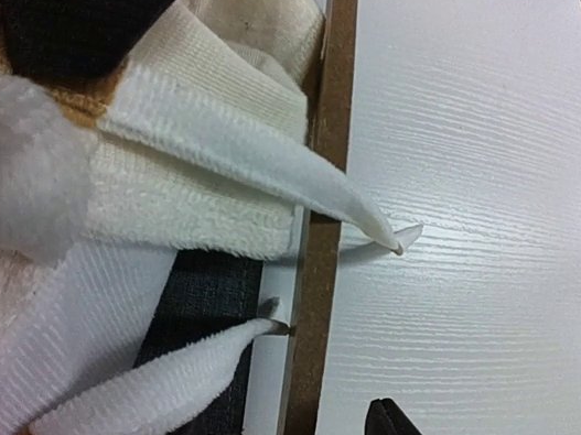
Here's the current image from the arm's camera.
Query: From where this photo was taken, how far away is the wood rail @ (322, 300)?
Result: ~94 millimetres
